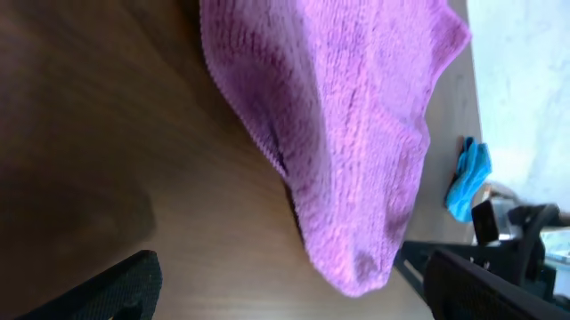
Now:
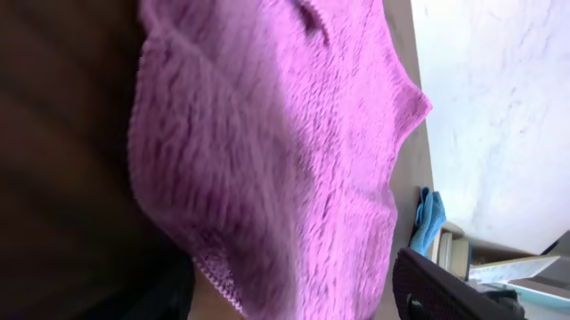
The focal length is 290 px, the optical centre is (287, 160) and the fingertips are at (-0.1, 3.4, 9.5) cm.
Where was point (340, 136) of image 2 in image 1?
[366, 39]
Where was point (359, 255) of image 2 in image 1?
[389, 173]
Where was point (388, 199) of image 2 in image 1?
[421, 128]
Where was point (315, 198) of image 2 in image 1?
[343, 90]
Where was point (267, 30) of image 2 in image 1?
out of view
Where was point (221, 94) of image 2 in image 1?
out of view
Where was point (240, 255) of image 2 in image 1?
[275, 114]
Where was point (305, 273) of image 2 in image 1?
[333, 147]
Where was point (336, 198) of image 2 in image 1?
[361, 93]
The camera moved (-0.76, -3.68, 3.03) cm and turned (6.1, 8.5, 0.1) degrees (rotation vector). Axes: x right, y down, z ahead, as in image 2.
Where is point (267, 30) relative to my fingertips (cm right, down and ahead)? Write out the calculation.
Match in image 1: out of view, so can't triangulate
Depth by eye ≈ 11.2 cm
Right of the camera = (x - centre x) · depth / focal length = (267 - 287) · 11.2 / 290 = -0.8 cm
Down from the camera = (y - centre y) · depth / focal length = (30 - 160) · 11.2 / 290 = -5.0 cm
Offset = (right, down, depth) - fingertips = (-0.8, -5.0, 11.2) - (-0.1, 3.4, 9.5) = (-0.7, -8.4, 1.7) cm
Is that point where the fingertips would close? no
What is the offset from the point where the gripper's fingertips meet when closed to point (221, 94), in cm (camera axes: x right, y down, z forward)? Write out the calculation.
Match in image 1: out of view, so can't triangulate
Depth by eye ≈ 8.1 cm
Right of the camera = (x - centre x) · depth / focal length = (221 - 287) · 8.1 / 290 = -1.8 cm
Down from the camera = (y - centre y) · depth / focal length = (94 - 160) · 8.1 / 290 = -1.8 cm
Offset = (right, down, depth) - fingertips = (-1.8, -1.8, 8.1) - (-0.1, 3.4, 9.5) = (-1.7, -5.2, -1.4) cm
Is that point where the fingertips would close? no
